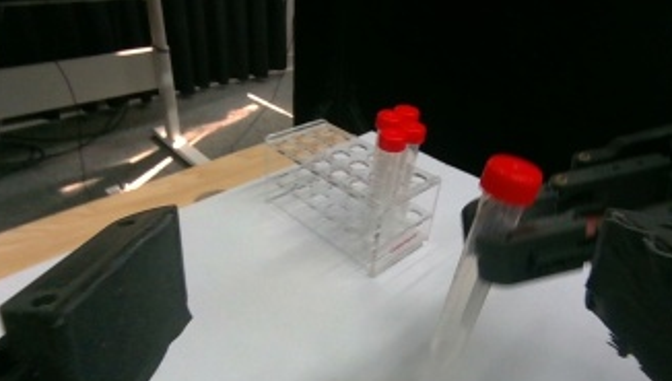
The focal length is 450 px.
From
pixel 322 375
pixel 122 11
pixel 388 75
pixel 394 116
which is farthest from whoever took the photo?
pixel 122 11

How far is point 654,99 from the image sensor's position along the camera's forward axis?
2.707ft

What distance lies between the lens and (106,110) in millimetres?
2106

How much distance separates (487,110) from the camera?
3.759ft

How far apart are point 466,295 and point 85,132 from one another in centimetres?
207.0

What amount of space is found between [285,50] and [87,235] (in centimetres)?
239.8

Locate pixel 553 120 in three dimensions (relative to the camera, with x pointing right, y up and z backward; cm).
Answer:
(48.8, 15.7, -99.9)

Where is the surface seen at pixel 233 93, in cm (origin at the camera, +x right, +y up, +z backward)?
(-53.2, 50.6, -238.5)

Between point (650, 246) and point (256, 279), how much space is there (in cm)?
33.0

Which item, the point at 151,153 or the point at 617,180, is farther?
the point at 151,153

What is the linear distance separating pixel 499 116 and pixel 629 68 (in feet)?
1.031

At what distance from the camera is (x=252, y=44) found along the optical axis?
98.63 inches

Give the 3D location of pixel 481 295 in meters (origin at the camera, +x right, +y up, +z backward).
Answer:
(0.063, -0.045, -0.190)

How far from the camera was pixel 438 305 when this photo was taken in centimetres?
36.1

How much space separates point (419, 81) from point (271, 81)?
142.8 centimetres

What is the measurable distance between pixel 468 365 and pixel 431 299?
6.6cm

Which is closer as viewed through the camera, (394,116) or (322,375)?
(322,375)

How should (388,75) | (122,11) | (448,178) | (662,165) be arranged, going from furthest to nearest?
(122,11) → (388,75) → (448,178) → (662,165)

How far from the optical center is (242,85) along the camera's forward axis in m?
2.508

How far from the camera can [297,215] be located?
1.480 ft

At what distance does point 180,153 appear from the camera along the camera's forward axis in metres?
1.765

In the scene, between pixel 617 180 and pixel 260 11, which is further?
pixel 260 11

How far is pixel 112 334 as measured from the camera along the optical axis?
6.9 cm
